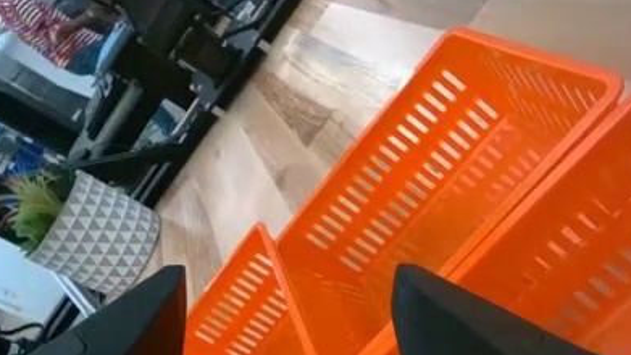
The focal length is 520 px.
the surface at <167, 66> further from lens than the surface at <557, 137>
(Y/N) Y
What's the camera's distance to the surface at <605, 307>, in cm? 21.6 centimeters
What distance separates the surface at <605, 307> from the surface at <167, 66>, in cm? 103.0 centimeters
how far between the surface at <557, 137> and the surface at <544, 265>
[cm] 9.5 centimeters
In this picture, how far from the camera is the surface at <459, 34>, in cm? 27.5 centimeters
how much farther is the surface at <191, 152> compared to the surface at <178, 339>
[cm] 71.5 centimeters
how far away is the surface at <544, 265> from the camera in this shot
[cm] 20.5 centimeters
